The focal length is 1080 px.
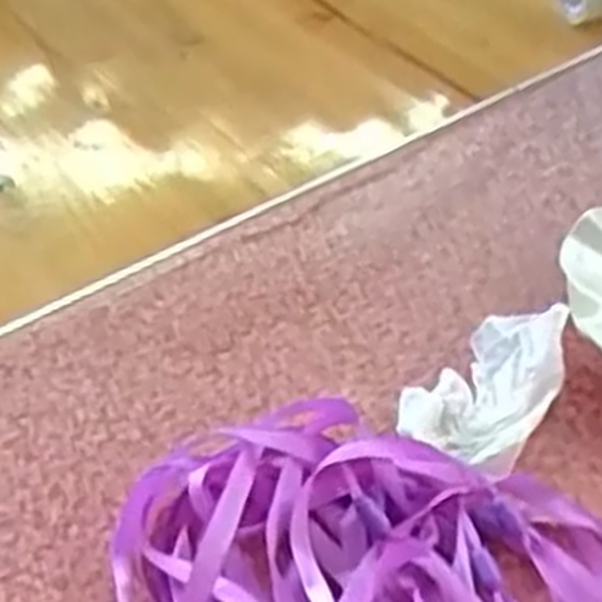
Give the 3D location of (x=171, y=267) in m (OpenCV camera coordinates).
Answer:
(-0.068, -0.018, 0.579)

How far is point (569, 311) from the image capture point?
50.2 centimetres

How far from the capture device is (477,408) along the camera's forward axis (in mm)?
489

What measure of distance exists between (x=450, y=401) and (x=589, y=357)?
0.258 ft

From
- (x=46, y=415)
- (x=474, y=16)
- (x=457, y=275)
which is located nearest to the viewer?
(x=46, y=415)

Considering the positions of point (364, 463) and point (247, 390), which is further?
point (247, 390)

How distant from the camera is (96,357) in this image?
53.3 cm

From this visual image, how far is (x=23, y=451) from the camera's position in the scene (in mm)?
495

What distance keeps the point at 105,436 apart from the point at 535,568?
19.5cm

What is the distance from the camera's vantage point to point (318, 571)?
0.426 m

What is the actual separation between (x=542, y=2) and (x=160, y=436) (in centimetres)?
61.1

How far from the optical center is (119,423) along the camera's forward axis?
1.658 ft

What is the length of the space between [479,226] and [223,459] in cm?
21.5

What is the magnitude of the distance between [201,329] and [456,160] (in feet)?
0.621

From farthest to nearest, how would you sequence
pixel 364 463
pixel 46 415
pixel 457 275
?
pixel 457 275
pixel 46 415
pixel 364 463

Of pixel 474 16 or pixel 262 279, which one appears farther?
pixel 474 16

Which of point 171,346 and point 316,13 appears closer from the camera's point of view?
point 171,346

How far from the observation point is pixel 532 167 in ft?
2.046

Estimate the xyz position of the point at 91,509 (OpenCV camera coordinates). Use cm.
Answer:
(-8.7, 8.5, 47.5)

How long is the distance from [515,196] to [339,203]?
0.332 feet

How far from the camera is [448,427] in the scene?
0.483m

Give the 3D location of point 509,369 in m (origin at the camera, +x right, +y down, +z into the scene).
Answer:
(0.095, 0.031, 0.497)

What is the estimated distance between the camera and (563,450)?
19.13 inches
